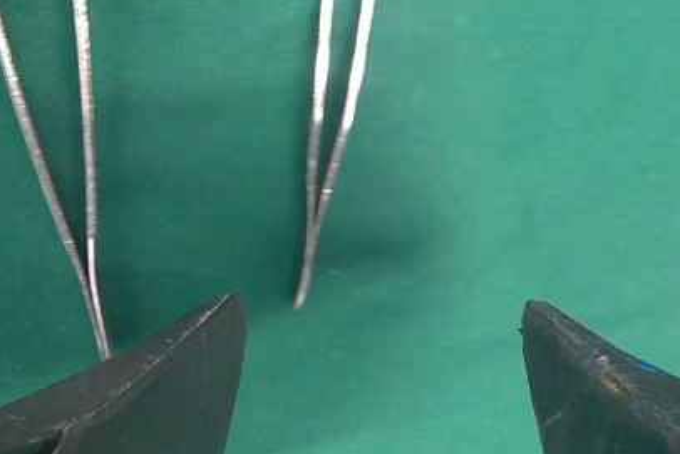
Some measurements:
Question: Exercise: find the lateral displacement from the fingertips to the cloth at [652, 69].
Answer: 7.1 cm to the right

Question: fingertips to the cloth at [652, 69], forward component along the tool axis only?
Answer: 6.3 cm

